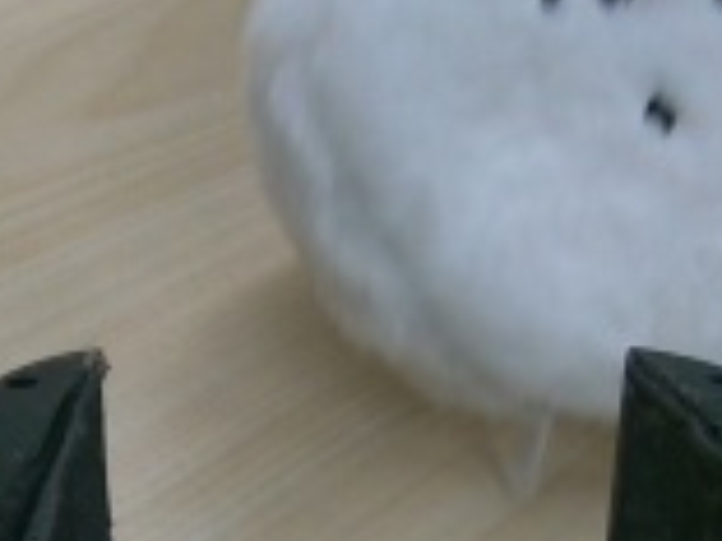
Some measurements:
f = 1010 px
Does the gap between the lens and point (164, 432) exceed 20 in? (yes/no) no
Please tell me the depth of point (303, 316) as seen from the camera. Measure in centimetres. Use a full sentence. The camera sees point (303, 316) at a depth of 21.7 cm.
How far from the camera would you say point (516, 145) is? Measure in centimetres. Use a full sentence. The z-distance from the camera to point (516, 145) is 17.3 cm.
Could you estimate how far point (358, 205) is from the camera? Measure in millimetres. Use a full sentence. The depth of point (358, 205) is 170 mm.
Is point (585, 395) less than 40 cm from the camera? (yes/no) yes
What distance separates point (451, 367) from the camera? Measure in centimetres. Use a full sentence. In camera coordinates, point (451, 367) has a depth of 17.7 cm.
